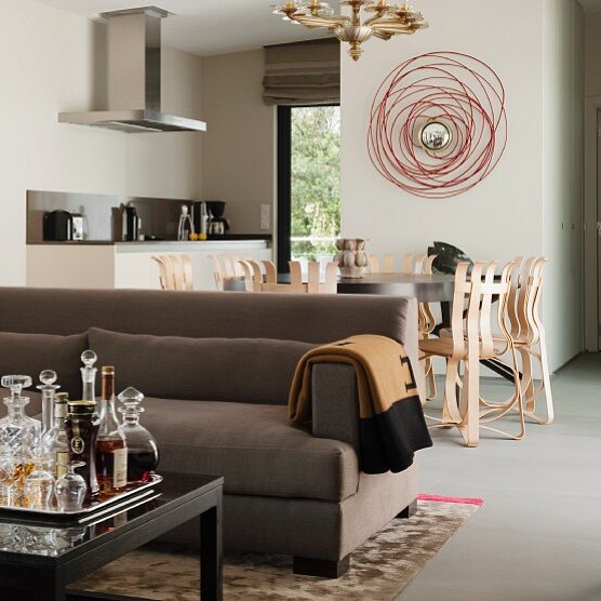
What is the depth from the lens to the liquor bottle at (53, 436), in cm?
247.7
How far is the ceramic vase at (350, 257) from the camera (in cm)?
612.9
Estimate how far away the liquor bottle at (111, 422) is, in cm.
252.9
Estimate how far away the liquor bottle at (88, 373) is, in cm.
259.0
